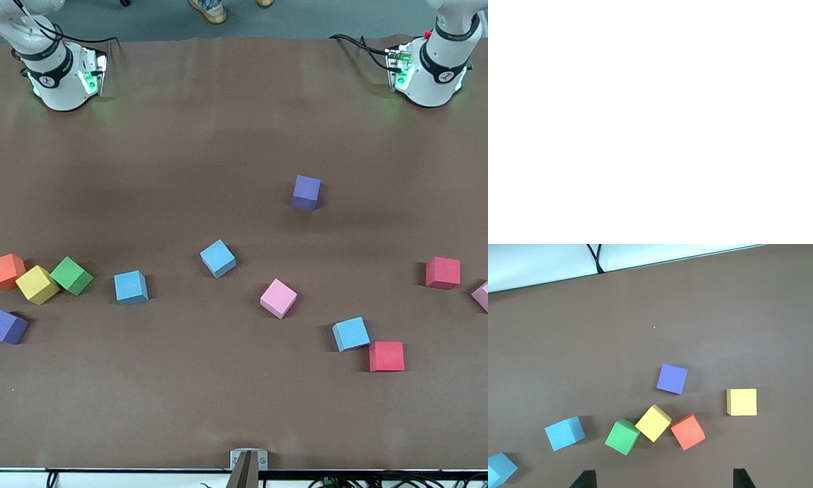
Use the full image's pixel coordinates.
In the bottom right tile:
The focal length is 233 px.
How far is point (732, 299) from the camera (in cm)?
59.3
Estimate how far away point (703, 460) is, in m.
0.61
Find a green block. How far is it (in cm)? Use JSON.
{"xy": [622, 437], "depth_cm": 55.5}
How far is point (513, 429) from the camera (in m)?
0.62
